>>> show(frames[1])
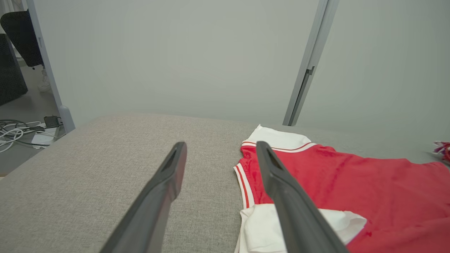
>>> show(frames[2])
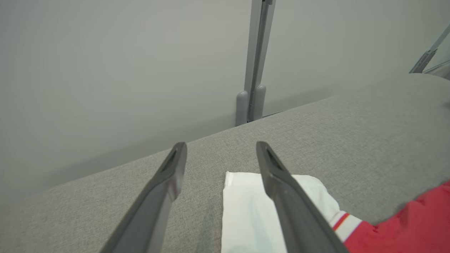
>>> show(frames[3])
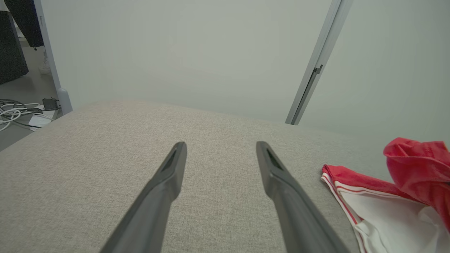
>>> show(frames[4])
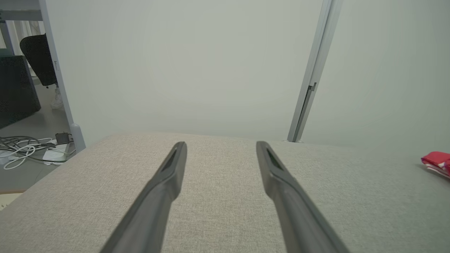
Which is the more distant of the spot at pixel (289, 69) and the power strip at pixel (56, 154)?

Probably the power strip at pixel (56, 154).

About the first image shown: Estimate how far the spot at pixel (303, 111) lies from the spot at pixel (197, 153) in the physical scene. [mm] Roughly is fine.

Close to 583 millimetres.

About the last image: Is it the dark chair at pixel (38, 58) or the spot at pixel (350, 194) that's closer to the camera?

Pretty sure it's the spot at pixel (350, 194).

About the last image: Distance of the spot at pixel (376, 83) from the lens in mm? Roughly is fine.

It's about 660 millimetres away.

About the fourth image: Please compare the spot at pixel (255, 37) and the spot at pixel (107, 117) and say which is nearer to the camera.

The spot at pixel (255, 37) is closest.

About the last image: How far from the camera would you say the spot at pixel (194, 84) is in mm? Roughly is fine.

It's 642 millimetres away.

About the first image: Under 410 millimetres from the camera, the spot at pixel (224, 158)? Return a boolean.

true

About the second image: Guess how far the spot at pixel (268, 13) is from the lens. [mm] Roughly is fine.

396 millimetres, roughly.

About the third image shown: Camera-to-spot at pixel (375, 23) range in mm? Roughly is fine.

541 millimetres from the camera.

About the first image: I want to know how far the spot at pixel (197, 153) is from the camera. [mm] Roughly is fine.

318 millimetres, roughly.

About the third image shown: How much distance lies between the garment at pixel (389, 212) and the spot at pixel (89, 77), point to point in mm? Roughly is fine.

I get 853 millimetres.

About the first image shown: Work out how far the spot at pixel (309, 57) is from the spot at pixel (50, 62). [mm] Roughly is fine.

898 millimetres or so.

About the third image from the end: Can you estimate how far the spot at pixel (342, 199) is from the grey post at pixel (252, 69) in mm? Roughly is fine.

Roughly 383 millimetres.

